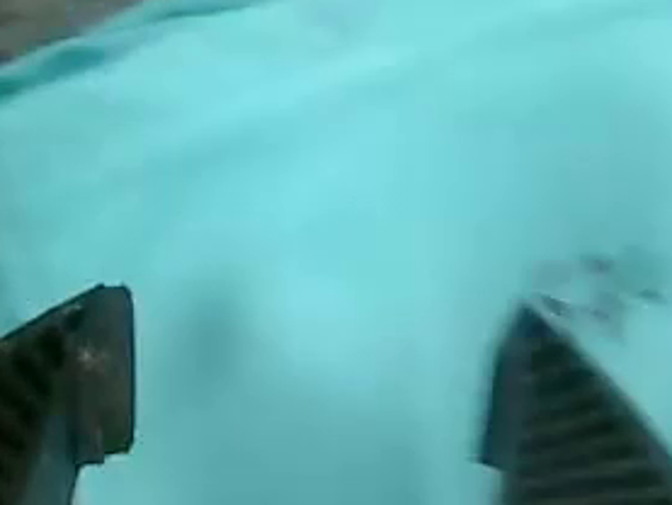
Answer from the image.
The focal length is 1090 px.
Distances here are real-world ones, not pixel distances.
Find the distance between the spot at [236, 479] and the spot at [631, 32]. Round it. Approximately 10 centimeters
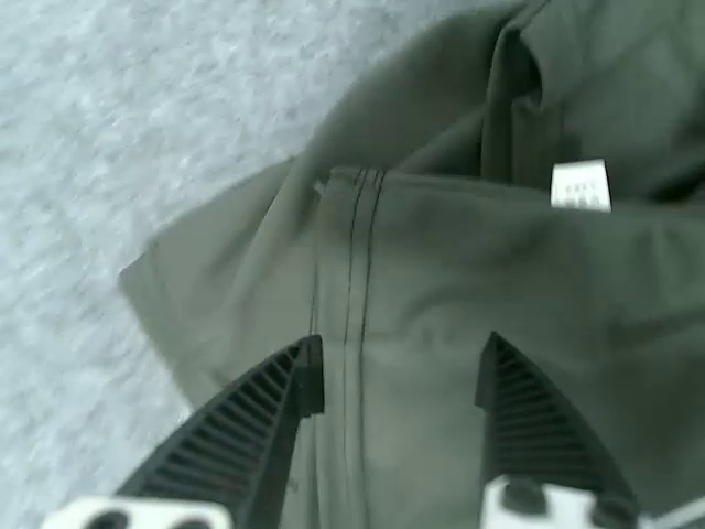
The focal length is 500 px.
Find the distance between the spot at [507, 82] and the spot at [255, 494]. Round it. Approximately 14 centimeters
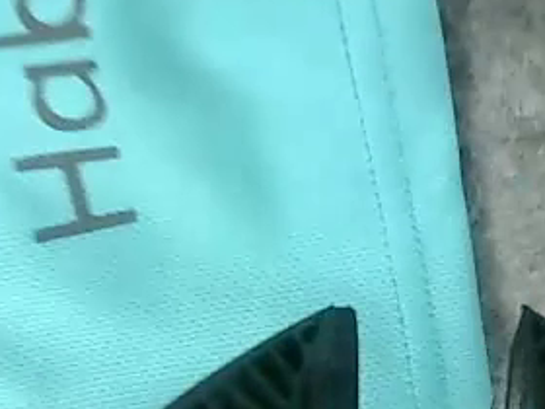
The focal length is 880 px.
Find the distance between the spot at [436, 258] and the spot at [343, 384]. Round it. Approximately 6 centimeters
